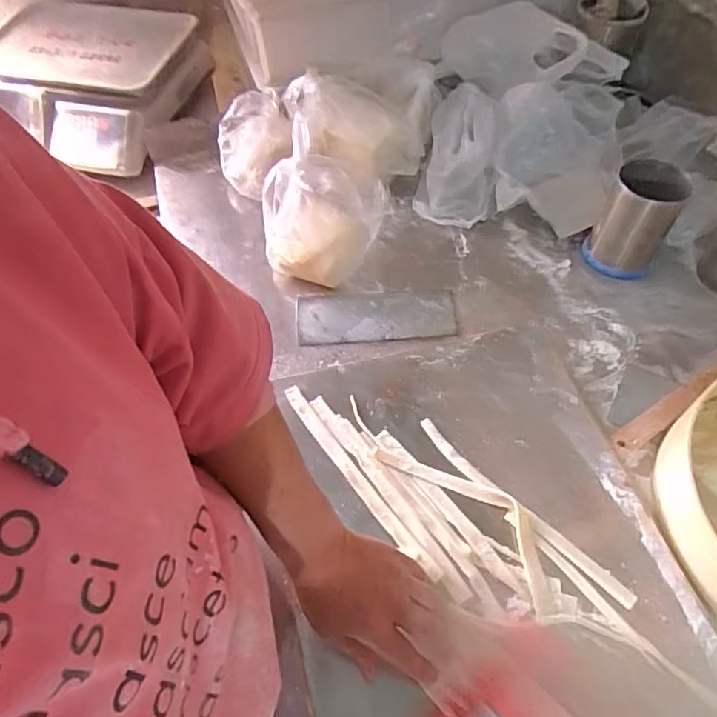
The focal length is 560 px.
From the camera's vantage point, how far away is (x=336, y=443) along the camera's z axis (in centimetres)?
57.7

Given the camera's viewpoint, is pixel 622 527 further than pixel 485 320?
No

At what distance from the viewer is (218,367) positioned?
370 mm

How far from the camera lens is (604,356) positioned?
2.177 feet

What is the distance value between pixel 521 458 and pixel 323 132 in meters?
0.498

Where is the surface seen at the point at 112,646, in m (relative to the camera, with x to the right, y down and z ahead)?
(-0.091, 0.107, 0.207)

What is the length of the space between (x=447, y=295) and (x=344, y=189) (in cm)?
18.6

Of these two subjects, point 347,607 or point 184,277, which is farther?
point 347,607

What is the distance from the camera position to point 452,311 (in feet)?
2.280

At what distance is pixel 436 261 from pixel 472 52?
1.028 ft

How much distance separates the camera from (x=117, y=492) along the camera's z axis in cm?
22.7

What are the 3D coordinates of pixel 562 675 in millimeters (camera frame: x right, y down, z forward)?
(168, 261, 459)

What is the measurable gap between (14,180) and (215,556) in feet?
0.672

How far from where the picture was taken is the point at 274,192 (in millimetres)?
662

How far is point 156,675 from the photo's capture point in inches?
9.47

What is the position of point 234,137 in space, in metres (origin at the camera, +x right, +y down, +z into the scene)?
(-0.173, -0.309, 0.779)

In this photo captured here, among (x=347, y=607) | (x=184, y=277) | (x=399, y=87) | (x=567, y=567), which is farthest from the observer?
(x=399, y=87)

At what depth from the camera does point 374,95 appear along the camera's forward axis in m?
0.758

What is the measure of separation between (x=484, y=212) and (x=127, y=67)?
1.929ft

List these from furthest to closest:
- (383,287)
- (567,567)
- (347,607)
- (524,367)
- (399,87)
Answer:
(399,87) > (383,287) > (524,367) > (567,567) > (347,607)

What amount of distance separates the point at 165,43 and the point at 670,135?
0.729 m

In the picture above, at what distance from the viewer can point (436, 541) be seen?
52.1cm

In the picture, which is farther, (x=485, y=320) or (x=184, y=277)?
(x=485, y=320)
